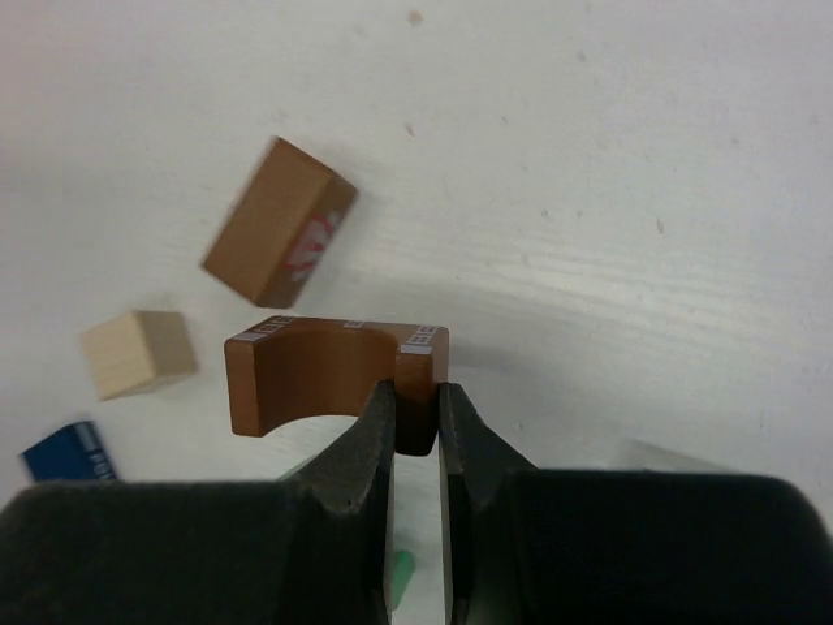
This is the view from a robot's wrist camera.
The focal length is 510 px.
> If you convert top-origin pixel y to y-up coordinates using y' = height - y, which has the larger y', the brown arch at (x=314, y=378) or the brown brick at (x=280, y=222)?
the brown brick
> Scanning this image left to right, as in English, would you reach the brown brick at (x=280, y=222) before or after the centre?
before
